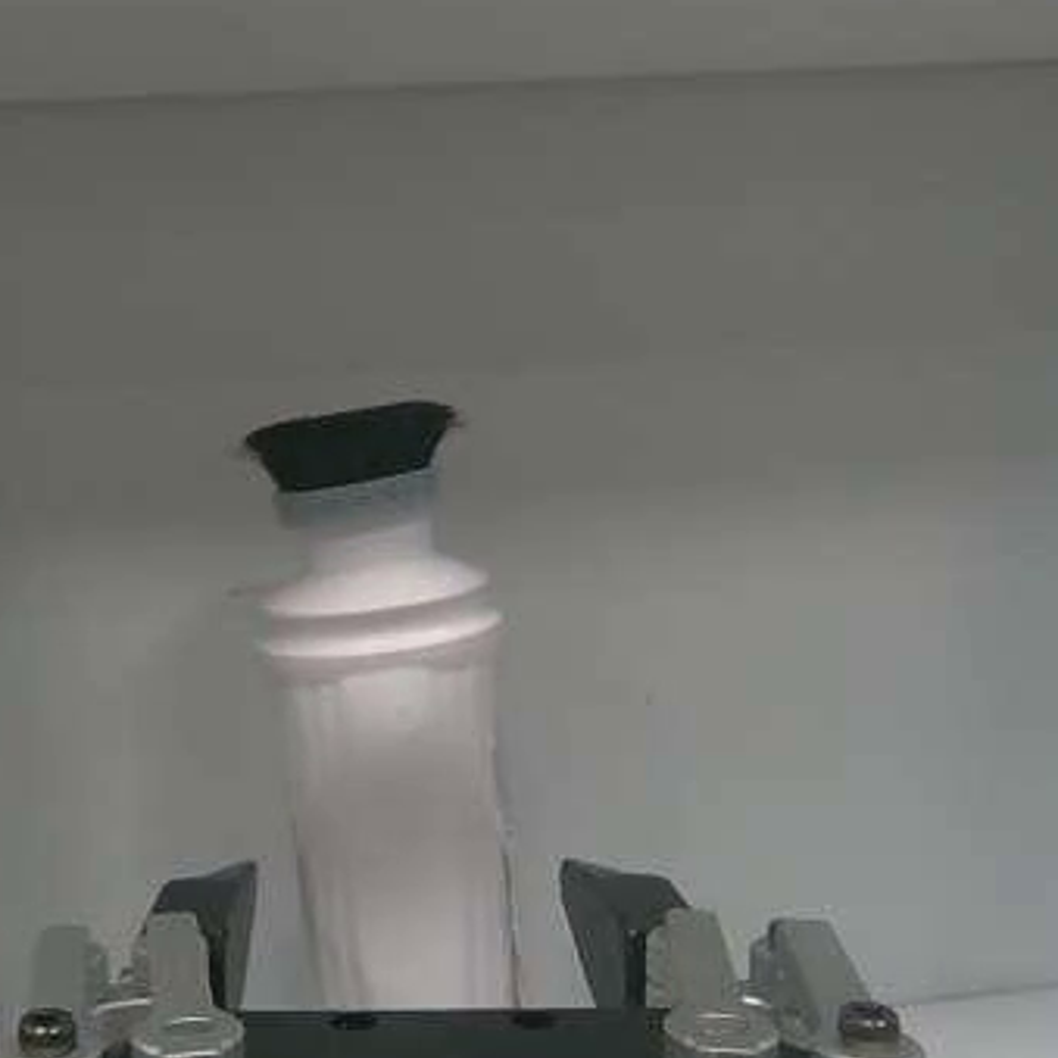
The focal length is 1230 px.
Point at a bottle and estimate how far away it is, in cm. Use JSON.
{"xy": [388, 728], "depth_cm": 18.2}
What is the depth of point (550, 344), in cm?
23.6
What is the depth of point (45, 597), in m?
0.23
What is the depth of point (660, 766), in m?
0.26
